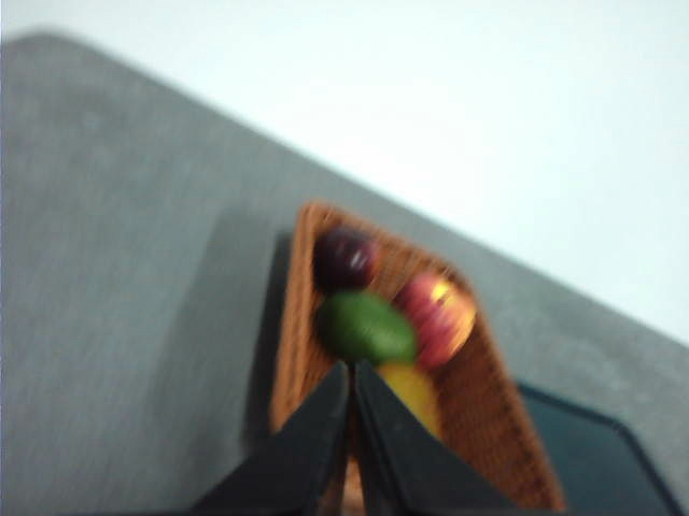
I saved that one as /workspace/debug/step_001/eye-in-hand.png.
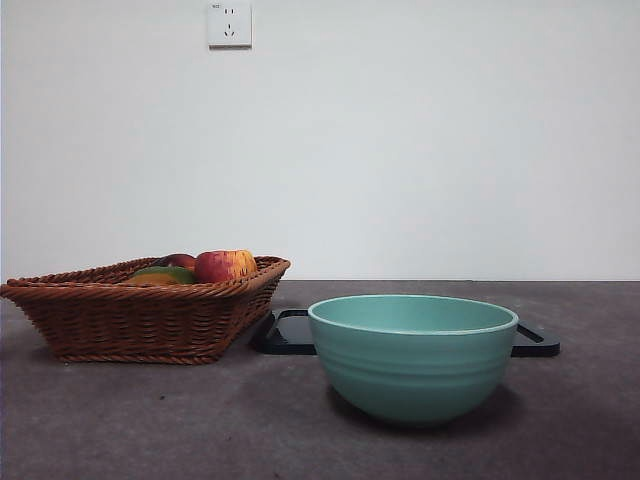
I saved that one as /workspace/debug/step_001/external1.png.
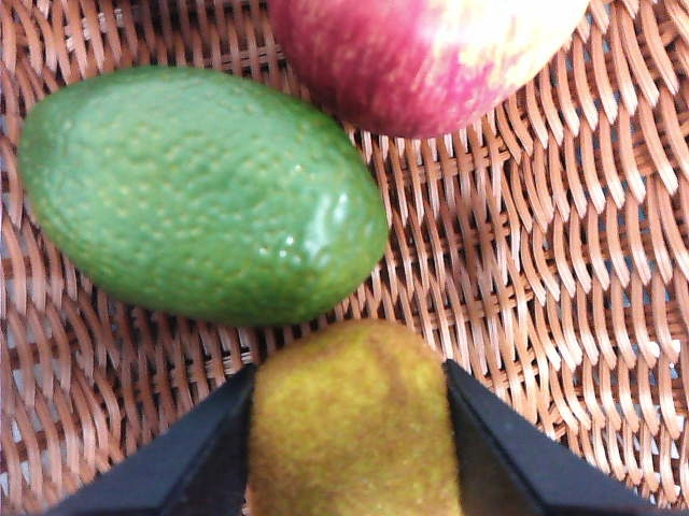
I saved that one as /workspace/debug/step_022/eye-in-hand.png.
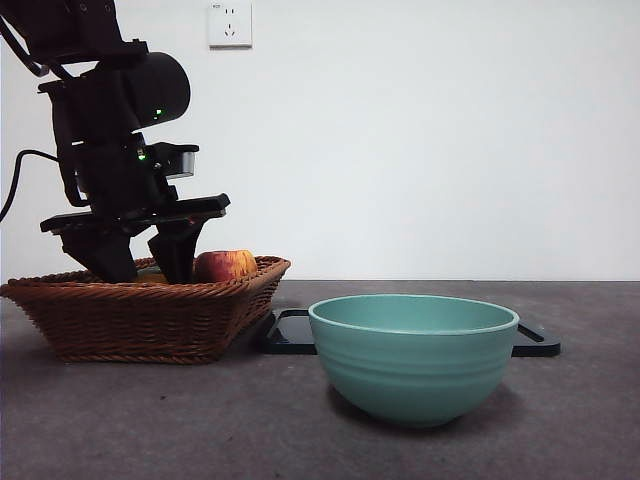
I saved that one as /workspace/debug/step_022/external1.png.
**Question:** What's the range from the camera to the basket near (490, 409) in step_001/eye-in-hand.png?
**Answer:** 37.6 centimeters.

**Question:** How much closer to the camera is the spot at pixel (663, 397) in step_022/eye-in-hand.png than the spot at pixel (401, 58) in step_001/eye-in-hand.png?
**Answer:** 54.7 centimeters.

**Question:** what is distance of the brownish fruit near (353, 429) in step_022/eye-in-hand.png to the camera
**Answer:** 9.9 centimeters.

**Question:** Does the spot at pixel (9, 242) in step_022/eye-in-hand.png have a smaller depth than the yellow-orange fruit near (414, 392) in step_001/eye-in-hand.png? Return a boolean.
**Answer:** True

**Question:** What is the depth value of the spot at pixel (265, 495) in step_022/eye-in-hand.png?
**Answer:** 9.9 centimeters.

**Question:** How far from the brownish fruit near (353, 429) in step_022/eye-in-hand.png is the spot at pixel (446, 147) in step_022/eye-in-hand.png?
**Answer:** 9.4 centimeters.

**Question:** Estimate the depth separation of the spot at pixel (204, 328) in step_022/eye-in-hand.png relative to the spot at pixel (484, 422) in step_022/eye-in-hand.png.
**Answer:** 5.6 centimeters.

